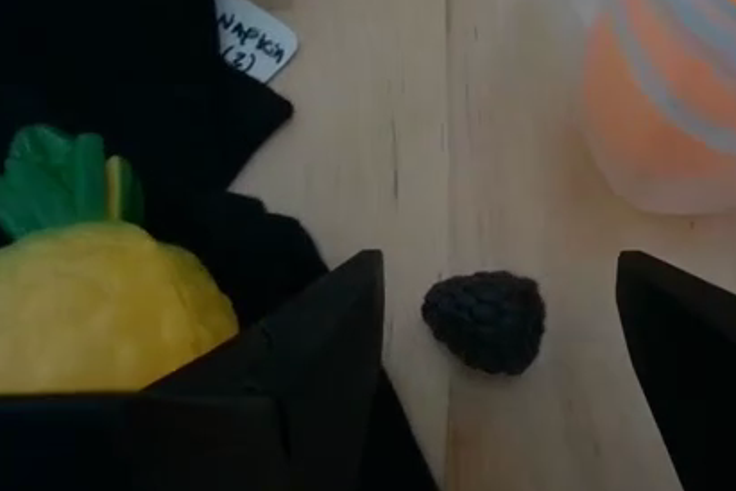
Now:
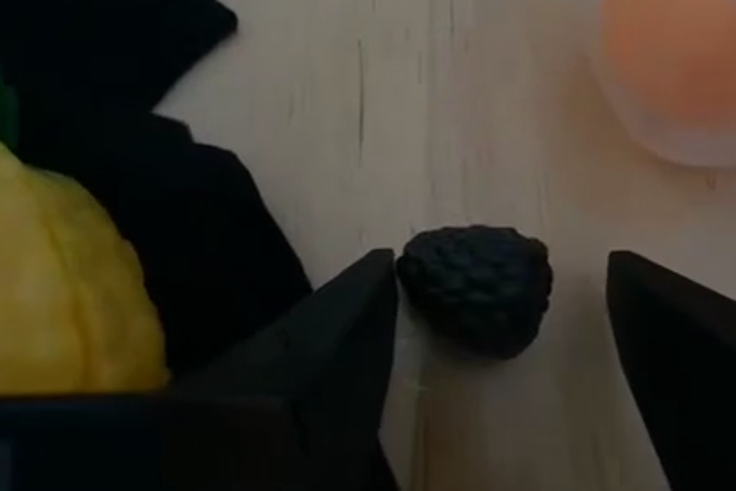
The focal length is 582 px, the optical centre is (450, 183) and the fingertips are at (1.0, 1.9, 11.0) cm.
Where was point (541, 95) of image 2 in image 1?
[542, 159]
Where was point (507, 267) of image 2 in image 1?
[503, 303]
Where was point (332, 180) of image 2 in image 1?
[374, 237]
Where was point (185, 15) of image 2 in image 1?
[252, 107]
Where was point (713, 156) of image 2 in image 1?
[688, 205]
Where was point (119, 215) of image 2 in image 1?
[216, 275]
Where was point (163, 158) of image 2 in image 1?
[243, 227]
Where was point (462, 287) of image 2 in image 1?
[470, 322]
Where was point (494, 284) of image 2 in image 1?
[494, 318]
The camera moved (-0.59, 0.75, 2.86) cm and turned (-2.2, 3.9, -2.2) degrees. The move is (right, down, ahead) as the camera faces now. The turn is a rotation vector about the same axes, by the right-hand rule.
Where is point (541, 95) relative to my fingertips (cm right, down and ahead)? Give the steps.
Match in image 1: (542, 159)
Lens distortion: small
With the camera's turn undone = (542, 159) rotated by (2.2, -3.9, 2.2) degrees = (503, 140)
Shift in y = 140 − 95 = 45 px
Pixels from centre = 140 − 183 = -43 px
Depth = (focal length × move down − pixels from centre × move ahead) ÷ shift = (582 × 0.75 − (-43) × 2.86) ÷ 45 = (436.5 − (-122.98)) ÷ 45 = 559.48 ÷ 45 = 12.4 cm
Right of the camera = (x − centre x) × depth ÷ focal length = (541 − 450) × 12.4 ÷ 582 = 1.9 cm
Down from the camera = (y − centre y) × depth ÷ focal length = (95 − 183) × 12.4 ÷ 582 = -1.9 cm
Offset = (right, down, depth) − fingertips = (1.9, -1.9, 12.4) − (1.0, 1.9, 11.0) = (0.9, -3.8, 1.4) cm
Would the fingertips close on that exact spot? no
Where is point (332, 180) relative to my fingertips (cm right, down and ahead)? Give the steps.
Match in image 1: (374, 237)
Lens distortion: small
With the camera's turn undone = (374, 237) rotated by (2.2, -3.9, 2.2) degrees = (332, 211)
Shift in y = 211 − 180 = 31 px
Pixels from centre = 211 − 183 = 28 px
Depth = (focal length × move down − pixels from centre × move ahead) ÷ shift = (582 × 0.75 − 28 × 2.86) ÷ 31 = (436.5 − 80.08) ÷ 31 = 356.42 ÷ 31 = 11.5 cm
Right of the camera = (x − centre x) × depth ÷ focal length = (332 − 450) × 11.5 ÷ 582 = -2.3 cm
Down from the camera = (y − centre y) × depth ÷ focal length = (180 − 183) × 11.5 ÷ 582 = -0.1 cm
Offset = (right, down, depth) − fingertips = (-2.3, -0.1, 11.5) − (1.0, 1.9, 11.0) = (-3.3, -2.0, 0.5) cm
Would the fingertips close on that exact spot? maybe
